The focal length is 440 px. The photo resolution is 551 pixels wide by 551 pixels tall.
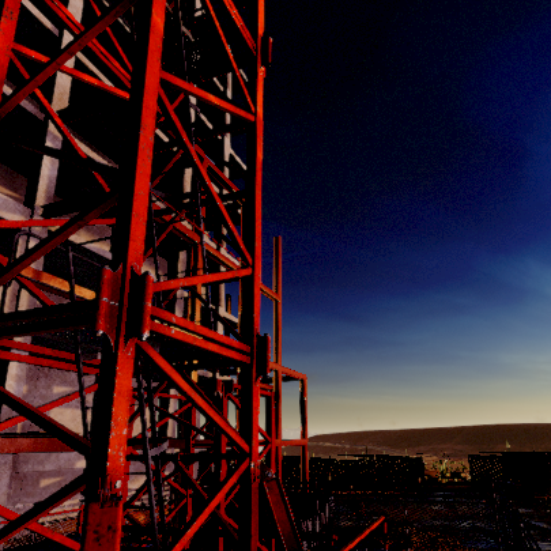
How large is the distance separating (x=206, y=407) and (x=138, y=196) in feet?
7.18

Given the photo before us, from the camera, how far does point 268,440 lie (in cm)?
1024

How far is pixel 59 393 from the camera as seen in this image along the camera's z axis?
20513 millimetres

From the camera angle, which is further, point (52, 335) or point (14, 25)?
point (14, 25)

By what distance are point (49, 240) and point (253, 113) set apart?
12.7 ft

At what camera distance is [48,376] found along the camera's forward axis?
66.3ft

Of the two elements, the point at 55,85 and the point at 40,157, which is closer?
the point at 40,157

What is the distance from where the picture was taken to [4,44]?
6072 millimetres

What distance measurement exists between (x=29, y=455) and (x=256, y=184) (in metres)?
13.1

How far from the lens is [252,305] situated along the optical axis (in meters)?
5.93

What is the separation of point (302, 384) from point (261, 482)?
22438 mm

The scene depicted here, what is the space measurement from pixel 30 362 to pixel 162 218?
38.6 feet

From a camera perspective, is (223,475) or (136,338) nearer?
(136,338)

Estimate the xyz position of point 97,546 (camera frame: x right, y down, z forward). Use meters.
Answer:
(-1.15, 1.76, 2.76)

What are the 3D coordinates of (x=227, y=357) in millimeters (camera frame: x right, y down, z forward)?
(-554, 998, 5202)

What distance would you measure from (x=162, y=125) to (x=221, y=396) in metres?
5.06

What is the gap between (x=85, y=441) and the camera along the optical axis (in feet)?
11.5

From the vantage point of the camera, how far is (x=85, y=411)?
4.24m

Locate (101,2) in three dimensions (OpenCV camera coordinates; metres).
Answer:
(-7.84, -12.37, 22.49)

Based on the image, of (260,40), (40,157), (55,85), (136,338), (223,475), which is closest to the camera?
(136,338)

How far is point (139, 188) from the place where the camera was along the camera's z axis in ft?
13.7

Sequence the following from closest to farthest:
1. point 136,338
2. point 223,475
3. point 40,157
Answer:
point 136,338 → point 223,475 → point 40,157

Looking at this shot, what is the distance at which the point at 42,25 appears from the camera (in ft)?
62.3
